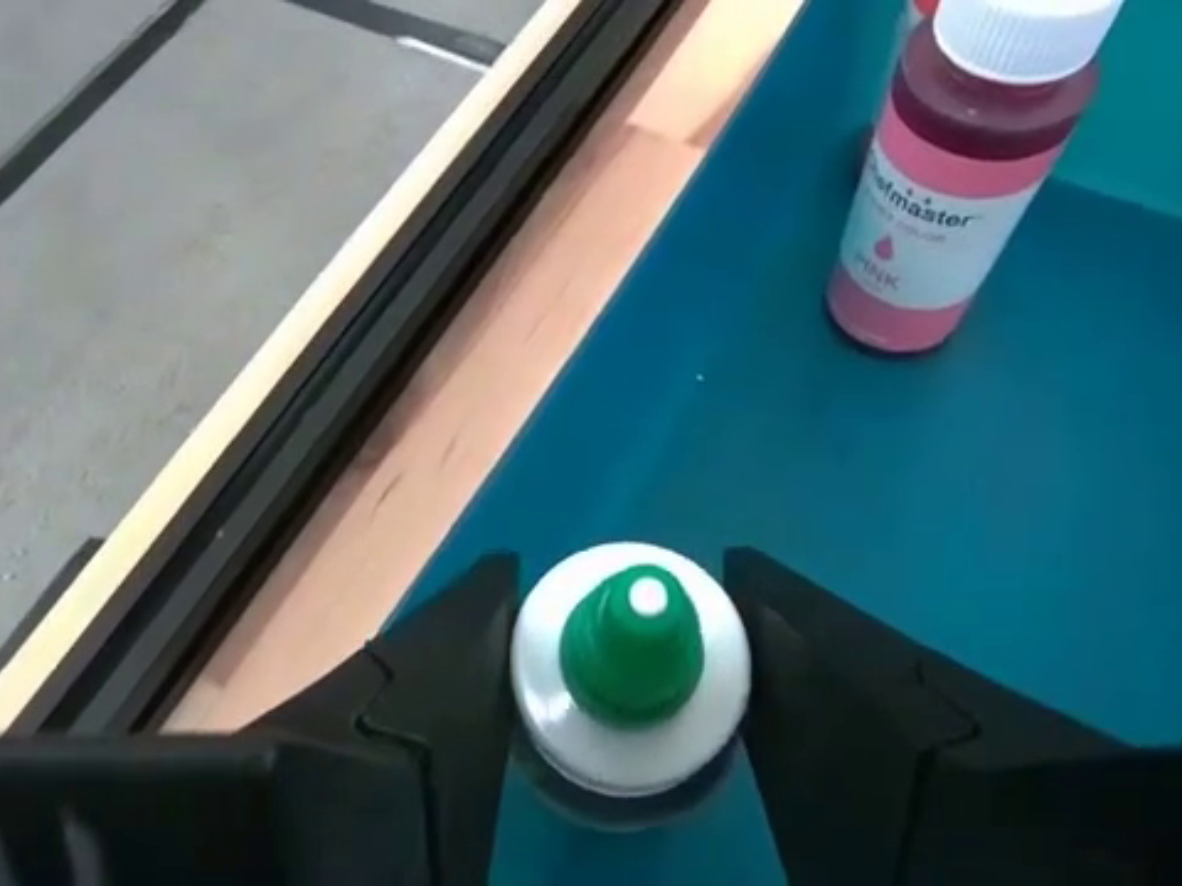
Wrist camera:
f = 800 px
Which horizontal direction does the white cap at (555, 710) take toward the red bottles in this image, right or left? Right
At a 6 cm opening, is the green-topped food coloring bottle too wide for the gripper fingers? Nope
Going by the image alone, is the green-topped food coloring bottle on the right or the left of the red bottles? Left
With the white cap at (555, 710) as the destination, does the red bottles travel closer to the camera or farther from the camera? Closer
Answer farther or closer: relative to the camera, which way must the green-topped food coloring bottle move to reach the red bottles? Farther
